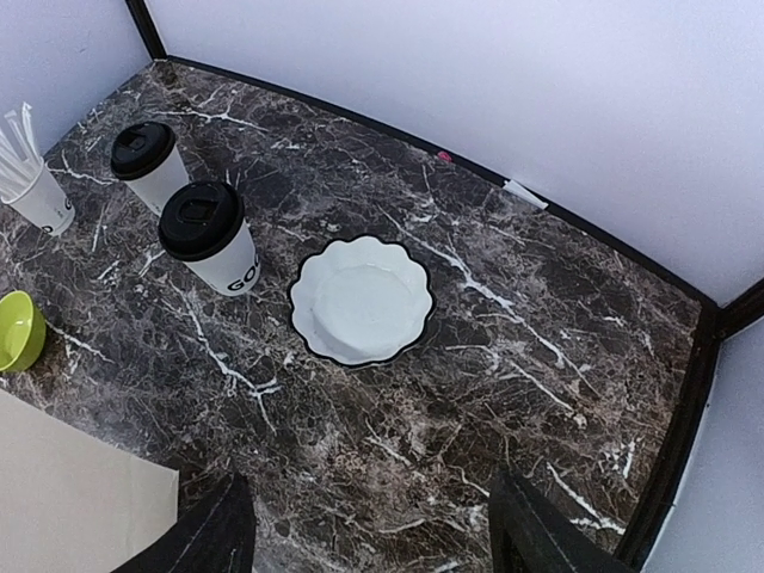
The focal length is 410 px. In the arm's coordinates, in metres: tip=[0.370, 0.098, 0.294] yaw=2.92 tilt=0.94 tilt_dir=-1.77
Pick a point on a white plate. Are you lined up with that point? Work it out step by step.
White plate: at (361, 299)
Going straight down, the gripper lands at: (383, 491)
Error right in the image ≈ -0.020 m
Error up in the image ≈ 0.191 m
Image right, in the arm's axes = (cos(yaw), sin(yaw)) = (cos(2.92), sin(2.92)) = (-0.976, 0.220)
Image up, in the arm's axes = (-sin(yaw), cos(yaw)) = (-0.220, -0.976)
Move = error right × image right + error up × image up = -0.020 × (-0.976, 0.220) + 0.191 × (-0.220, -0.976) = (-0.023, -0.191) m
Goal = tip + move = (0.370, 0.098) + (-0.023, -0.191) = (0.347, -0.093) m
Distance to move = √((-0.023)² + (-0.191)²) = 0.192 m
Lined up (within 0.02 m)? 0.192 ≥ 0.02, so no
